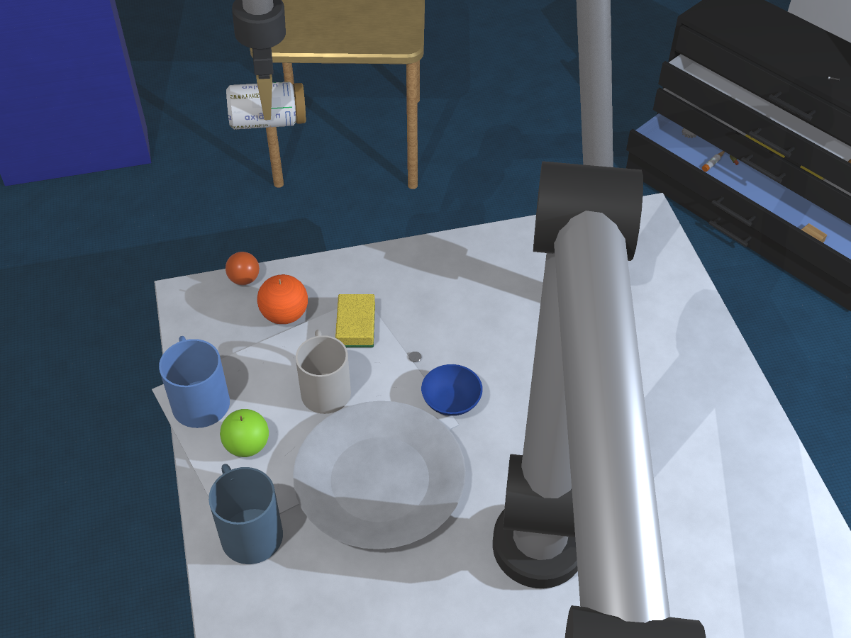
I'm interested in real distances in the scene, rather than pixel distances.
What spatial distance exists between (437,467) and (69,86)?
70.41 inches

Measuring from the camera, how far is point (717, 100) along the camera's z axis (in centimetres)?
279.4

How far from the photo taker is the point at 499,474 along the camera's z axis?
5.265 feet

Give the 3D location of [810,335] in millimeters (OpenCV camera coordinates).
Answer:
(969, 42, 2716)

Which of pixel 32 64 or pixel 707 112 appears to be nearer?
pixel 32 64

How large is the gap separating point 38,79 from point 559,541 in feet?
6.674

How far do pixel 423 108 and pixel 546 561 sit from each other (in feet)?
6.742

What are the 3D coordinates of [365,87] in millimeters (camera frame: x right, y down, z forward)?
(-186, -717, 3343)

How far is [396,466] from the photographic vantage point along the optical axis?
5.268 feet

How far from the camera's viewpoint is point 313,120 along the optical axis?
324.3 centimetres

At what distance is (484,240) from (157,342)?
1.118 m

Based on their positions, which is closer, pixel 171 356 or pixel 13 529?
pixel 171 356

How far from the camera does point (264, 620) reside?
57.36 inches

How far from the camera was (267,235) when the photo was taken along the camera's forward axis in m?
2.934

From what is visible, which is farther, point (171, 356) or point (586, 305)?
point (171, 356)

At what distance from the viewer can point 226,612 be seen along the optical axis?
1.465 m

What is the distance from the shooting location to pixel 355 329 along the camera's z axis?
1741 millimetres
